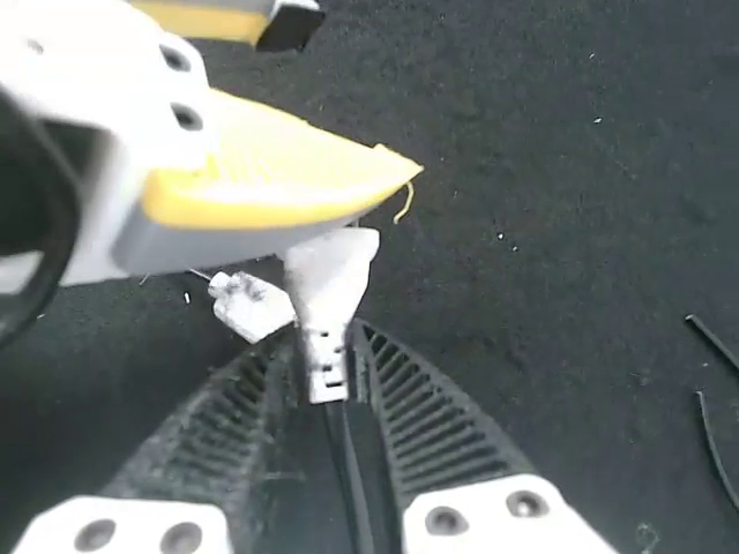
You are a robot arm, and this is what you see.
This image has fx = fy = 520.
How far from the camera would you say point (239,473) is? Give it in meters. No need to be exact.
Roughly 0.08 meters from the viewpoint.
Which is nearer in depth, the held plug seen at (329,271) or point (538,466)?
That's the held plug seen at (329,271).
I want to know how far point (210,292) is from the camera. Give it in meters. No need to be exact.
Point (210,292) sits about 0.21 meters away.
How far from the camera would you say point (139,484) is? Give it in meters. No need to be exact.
It's about 0.08 meters away.
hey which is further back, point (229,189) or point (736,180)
Point (736,180) sits farther back.
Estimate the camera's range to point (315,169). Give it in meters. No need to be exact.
I'd estimate 0.09 meters.
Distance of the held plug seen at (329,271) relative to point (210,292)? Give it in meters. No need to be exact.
0.10 meters or so.
